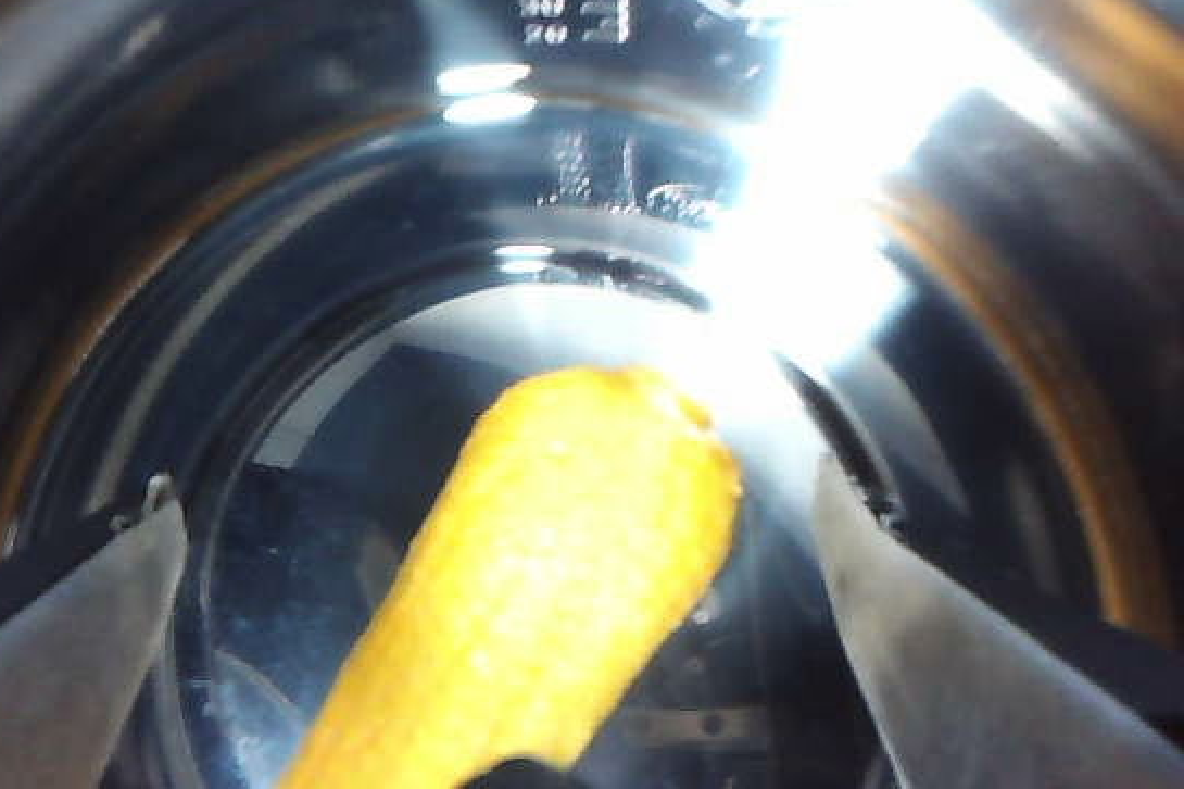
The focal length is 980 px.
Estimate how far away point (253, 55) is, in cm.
14.3
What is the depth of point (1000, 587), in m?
0.102
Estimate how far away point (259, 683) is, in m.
0.184
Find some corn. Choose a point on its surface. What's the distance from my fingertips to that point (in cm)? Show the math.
Where the fingertips would meet: at (505, 505), depth ≈ 13.4 cm
Corn: at (572, 537), depth ≈ 13.1 cm
Forward = object depth − fingertip depth = 13.1 − 13.4 = -0.3 cm
Right of the fingertips ≈ 0.9 cm
Down from the fingertips ≈ 0.4 cm
Straight-line distance = √(forward² + right² + down²) = √((-0.3)² + 0.9² + 0.4²) = 1.0 cm
